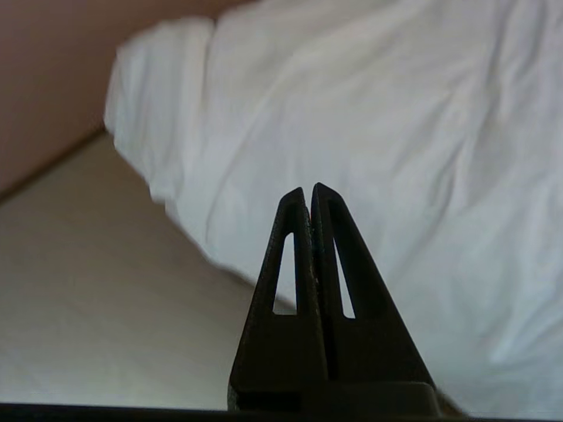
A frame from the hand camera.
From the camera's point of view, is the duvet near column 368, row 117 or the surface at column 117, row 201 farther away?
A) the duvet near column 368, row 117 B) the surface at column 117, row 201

B

